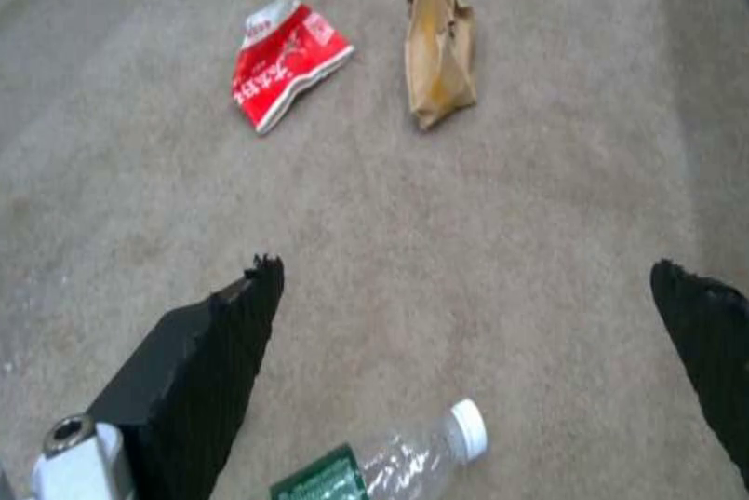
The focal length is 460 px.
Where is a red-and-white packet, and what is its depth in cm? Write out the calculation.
Pixel: (286, 60)
Edges: (232, 97), (322, 16)
Span in the image = √((322 - 232)² + (97 - 16)²) = 121 px
Real span ≈ 15.0 cm
Distance = focal length × real span / span in the image = 460 × 15.0 / 121 = 57.0 cm
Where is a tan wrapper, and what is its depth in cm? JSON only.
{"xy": [438, 51], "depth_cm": 51.4}
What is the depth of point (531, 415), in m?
0.362
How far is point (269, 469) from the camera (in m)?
0.344
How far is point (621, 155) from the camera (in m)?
0.508
